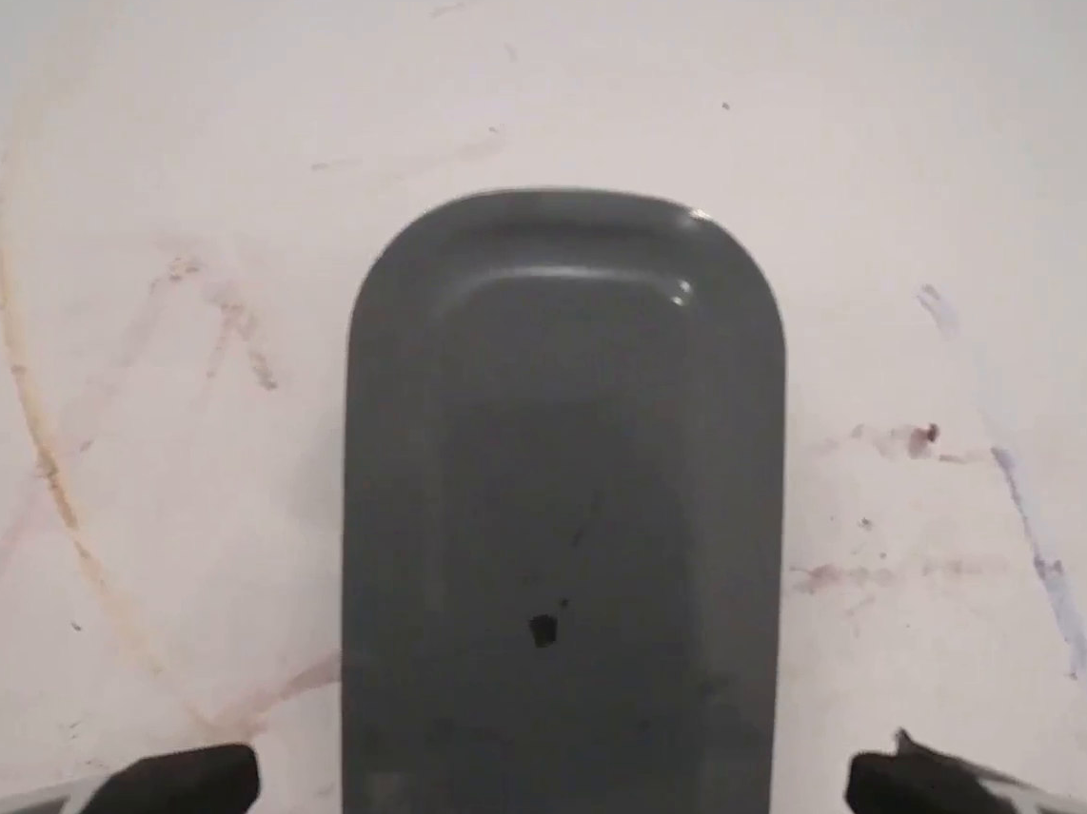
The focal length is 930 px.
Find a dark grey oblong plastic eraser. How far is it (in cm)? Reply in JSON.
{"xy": [564, 360], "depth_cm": 11.5}
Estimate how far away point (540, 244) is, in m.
0.12
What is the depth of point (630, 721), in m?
0.12
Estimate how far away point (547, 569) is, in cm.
11.7
